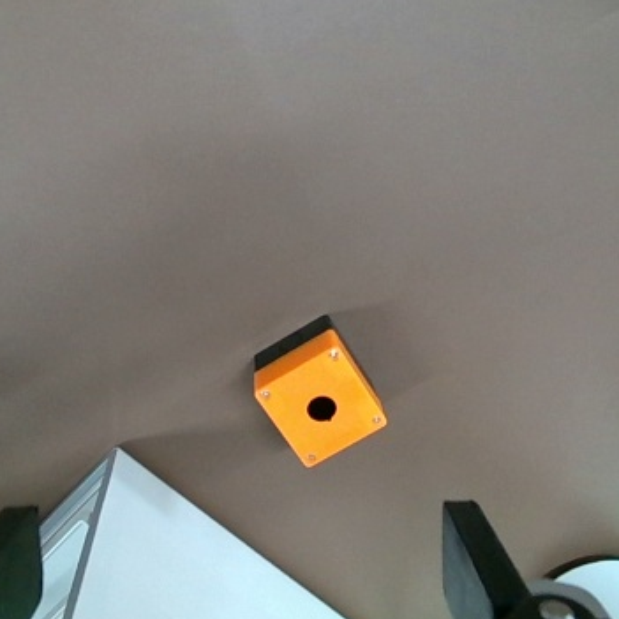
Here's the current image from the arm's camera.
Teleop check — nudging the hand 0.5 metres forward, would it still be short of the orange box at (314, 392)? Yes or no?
No.

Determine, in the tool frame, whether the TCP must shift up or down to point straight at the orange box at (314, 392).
Down.

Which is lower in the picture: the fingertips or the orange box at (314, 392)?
The fingertips.

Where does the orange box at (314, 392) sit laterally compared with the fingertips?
Right: 0.035 metres.

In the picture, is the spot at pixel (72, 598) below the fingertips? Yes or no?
Yes.

